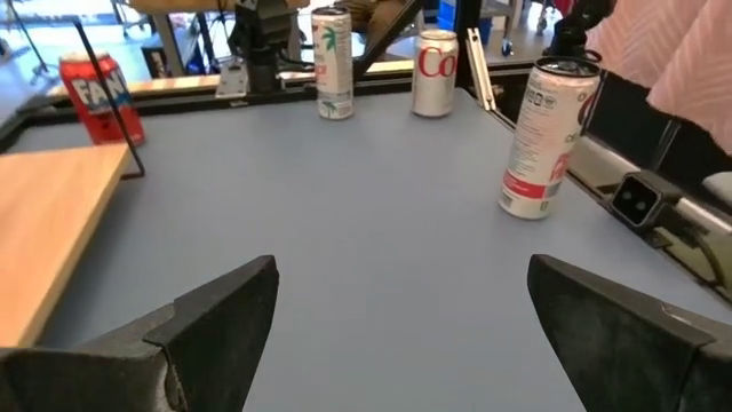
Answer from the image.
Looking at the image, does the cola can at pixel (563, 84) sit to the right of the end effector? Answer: Yes
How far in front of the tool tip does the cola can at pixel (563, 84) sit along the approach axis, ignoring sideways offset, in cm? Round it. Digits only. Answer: 25
